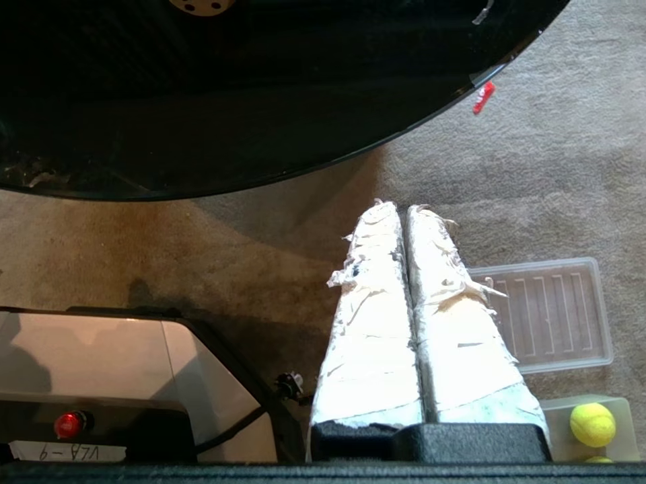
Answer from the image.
Query: Range to the spot at (522, 139)?
Result: ~748 mm.
Query: Range to the tennis ball at (592, 424)?
Result: ~616 mm.
Query: Range to the spot at (196, 300)?
Result: ~757 mm.
